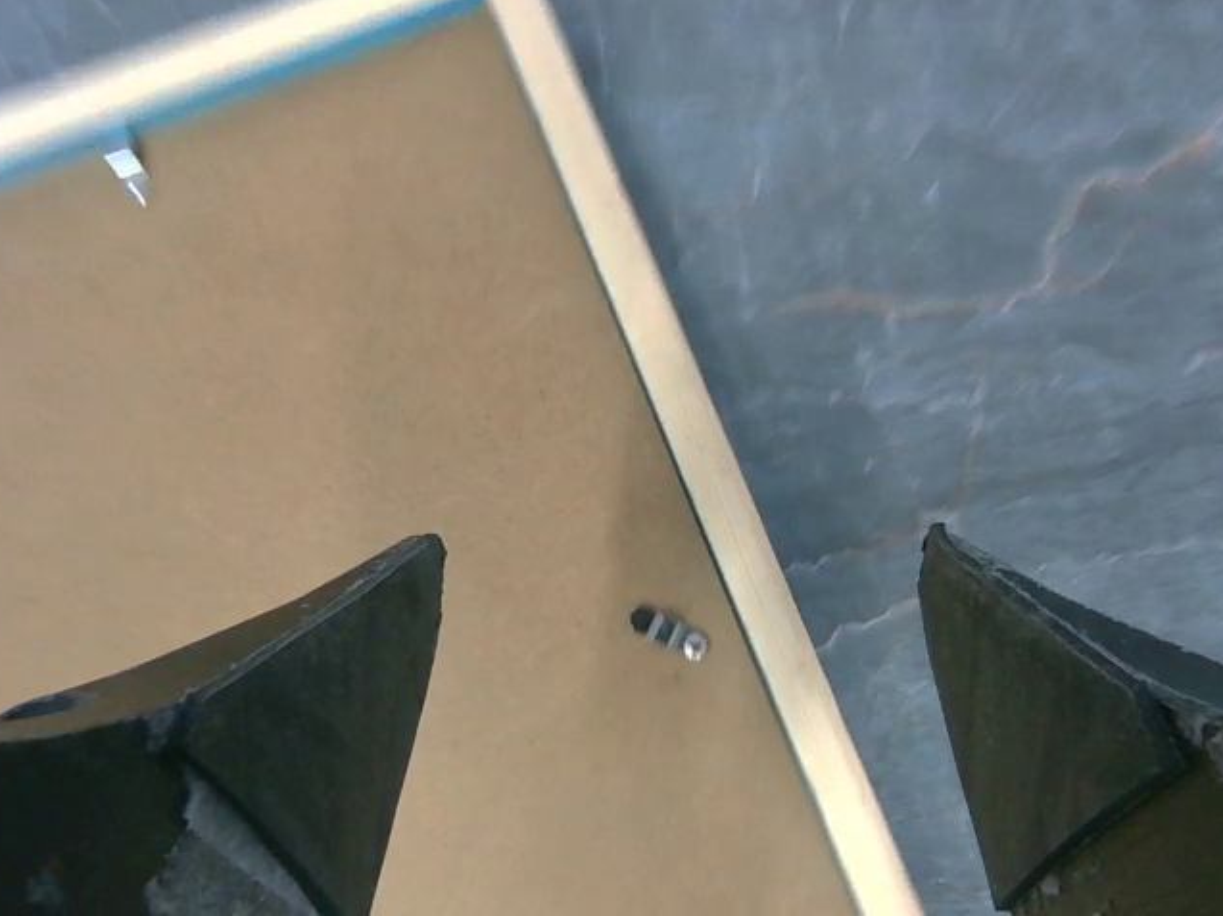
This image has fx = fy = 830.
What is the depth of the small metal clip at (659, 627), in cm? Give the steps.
Physical span ~ 2.3 cm
Edges: (631, 613), (707, 650)
Span in pixels = sqrt((707 - 631)**2 + (650 - 613)**2) = 85 px
Distance from the camera = focal length * physical span / span in pixels = 830 * 2.3 / 85 = 22.5 cm
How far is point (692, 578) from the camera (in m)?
0.24
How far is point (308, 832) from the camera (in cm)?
9.5
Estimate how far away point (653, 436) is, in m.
0.24
